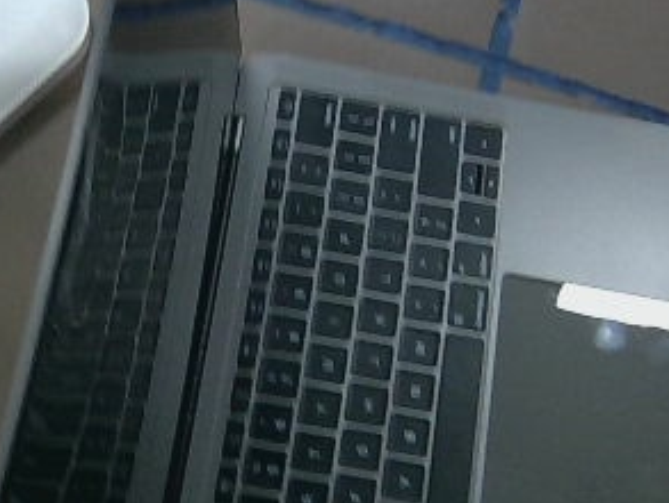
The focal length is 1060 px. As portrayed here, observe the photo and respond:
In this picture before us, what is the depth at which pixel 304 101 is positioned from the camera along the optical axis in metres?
0.477

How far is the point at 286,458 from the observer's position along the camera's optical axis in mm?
425

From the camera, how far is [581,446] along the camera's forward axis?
17.82 inches

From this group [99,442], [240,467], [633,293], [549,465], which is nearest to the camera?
[99,442]

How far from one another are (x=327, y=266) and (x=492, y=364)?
0.263ft

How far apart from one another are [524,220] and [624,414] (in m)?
0.093

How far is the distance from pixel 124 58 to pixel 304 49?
254mm

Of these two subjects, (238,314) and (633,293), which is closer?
(238,314)

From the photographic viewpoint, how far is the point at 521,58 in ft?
1.677

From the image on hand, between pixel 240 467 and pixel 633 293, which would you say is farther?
pixel 633 293

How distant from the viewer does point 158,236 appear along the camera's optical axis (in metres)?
0.324

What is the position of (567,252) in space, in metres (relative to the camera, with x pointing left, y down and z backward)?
(-0.100, 0.001, -0.479)

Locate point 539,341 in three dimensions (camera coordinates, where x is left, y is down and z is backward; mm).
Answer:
(-86, 39, -464)

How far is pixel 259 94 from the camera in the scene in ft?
1.558

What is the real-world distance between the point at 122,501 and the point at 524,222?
0.238 meters

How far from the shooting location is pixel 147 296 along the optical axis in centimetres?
31.2

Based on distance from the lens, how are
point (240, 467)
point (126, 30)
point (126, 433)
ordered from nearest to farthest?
point (126, 30), point (126, 433), point (240, 467)

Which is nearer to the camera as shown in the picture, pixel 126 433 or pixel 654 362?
pixel 126 433

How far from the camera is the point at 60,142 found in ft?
1.490

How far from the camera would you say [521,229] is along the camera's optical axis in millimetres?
479

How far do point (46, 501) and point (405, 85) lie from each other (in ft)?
1.034

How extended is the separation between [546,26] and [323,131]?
0.407 feet

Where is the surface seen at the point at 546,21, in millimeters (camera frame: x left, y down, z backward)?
(-98, -107, -520)
